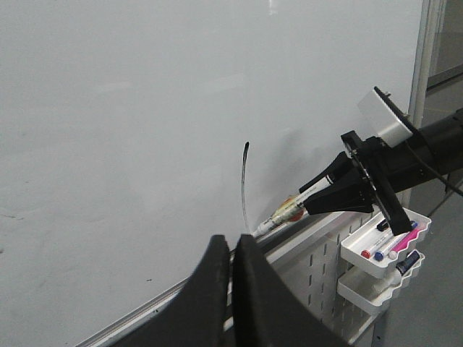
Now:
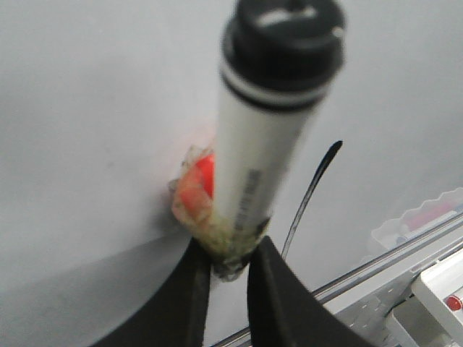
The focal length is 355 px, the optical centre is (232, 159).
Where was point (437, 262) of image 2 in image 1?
[352, 236]
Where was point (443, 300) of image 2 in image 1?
[360, 254]
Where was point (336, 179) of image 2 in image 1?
[253, 156]
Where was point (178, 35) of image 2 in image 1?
[196, 108]
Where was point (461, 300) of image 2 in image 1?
[368, 251]
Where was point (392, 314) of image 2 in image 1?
[339, 282]
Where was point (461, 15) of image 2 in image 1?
[273, 91]
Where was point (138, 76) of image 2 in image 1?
[188, 119]
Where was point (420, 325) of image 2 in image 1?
[360, 285]
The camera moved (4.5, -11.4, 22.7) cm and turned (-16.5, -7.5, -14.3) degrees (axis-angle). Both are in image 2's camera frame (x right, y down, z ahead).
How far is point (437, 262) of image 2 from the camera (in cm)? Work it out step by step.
Same point in image 1: (352, 236)
Lens distortion: small
Corrected for the turn = (352, 236) rotated by (16.5, 7.5, 14.3) degrees = (390, 168)
Disparity in y = 168 - 262 = -94 px
Pixels from centre = 168 - 159 = 9 px
Depth = (focal length × move down - pixels from centre × move ahead) / disparity = (355 × (-11.4) - 9 × 22.7) / (-94) = (-4047 - 204.3) / (-94) = -4251.3 / (-94) = 45.2 cm
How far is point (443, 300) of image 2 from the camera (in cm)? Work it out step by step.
Same point in image 1: (360, 254)
Lens distortion: small
Corrected for the turn = (360, 254) rotated by (16.5, 7.5, 14.3) degrees = (392, 187)
Disparity in y = 187 - 300 = -113 px
Pixels from centre = 187 - 159 = 28 px
Depth = (focal length × move down - pixels from centre × move ahead) / disparity = (355 × (-11.4) - 28 × 22.7) / (-113) = (-4047 - 635.6) / (-113) = -4682.6 / (-113) = 41.4 cm
